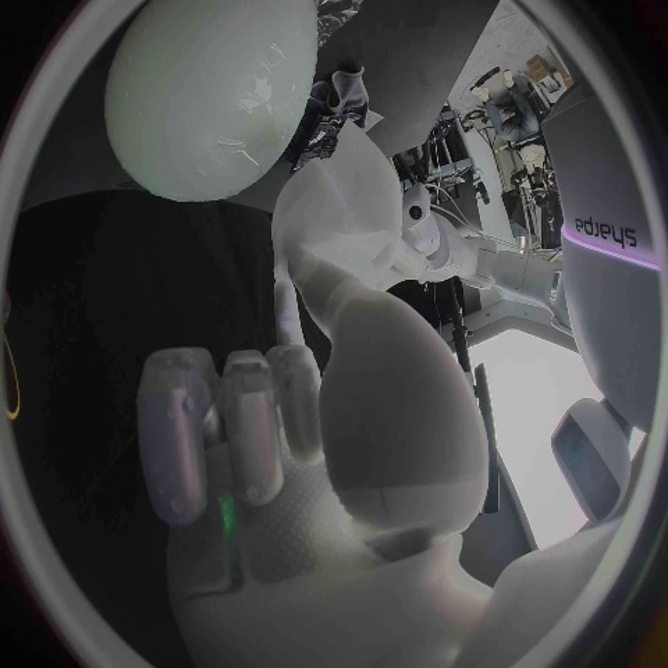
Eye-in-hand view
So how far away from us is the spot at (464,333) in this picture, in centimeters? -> 62.3 cm
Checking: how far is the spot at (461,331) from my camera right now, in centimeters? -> 63.5 cm
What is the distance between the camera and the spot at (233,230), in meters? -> 0.754 m
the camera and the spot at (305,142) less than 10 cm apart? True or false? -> false
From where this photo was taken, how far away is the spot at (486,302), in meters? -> 2.236 m
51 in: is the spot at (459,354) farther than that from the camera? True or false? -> false
